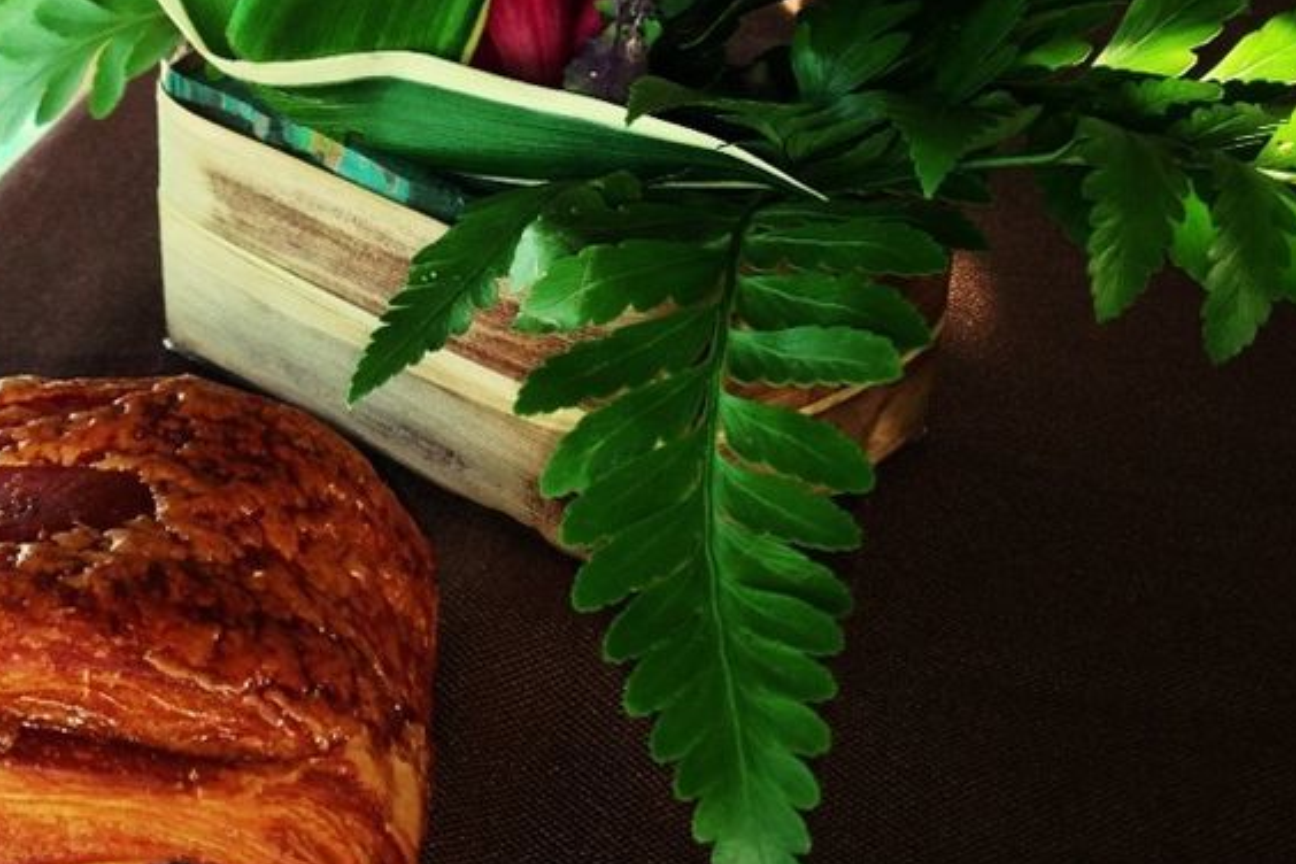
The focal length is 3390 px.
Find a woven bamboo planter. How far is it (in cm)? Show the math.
Pixel: (336, 276)
Edge pixels: (159, 212), (876, 458)
Size in pixels = √((876 − 159)² + (458 − 212)²) = 758 px
Physical size ≈ 10.9 cm
Depth = focal length × physical size / size in pixels = 3390 × 10.9 / 758 = 48.7 cm
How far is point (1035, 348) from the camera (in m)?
0.548
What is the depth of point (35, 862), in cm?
39.1
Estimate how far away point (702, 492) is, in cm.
38.3
